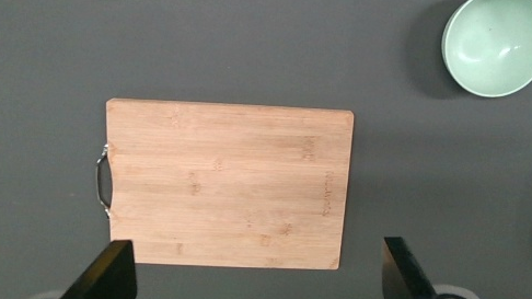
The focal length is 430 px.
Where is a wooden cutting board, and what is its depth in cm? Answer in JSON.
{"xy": [226, 185], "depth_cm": 59.4}
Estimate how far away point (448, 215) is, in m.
0.629
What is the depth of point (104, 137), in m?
0.584
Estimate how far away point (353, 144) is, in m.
0.599
